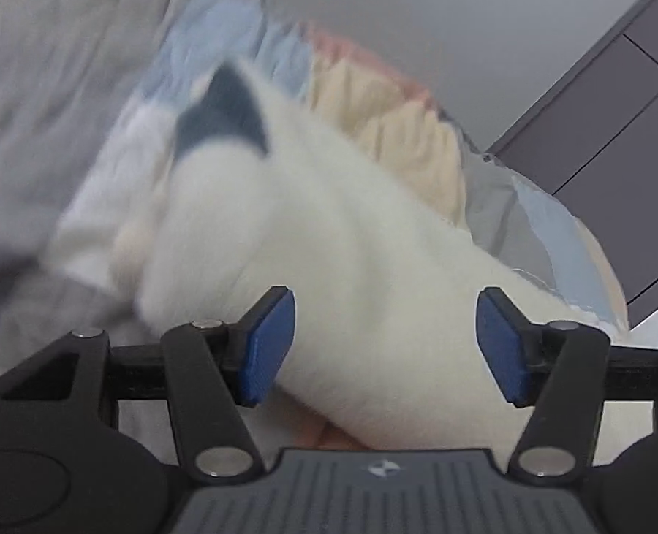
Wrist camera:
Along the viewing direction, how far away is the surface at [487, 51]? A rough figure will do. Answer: 163 cm
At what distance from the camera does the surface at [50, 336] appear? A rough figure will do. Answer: 21 cm
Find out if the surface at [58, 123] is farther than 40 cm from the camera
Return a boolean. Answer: False
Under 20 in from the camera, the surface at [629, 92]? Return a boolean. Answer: False
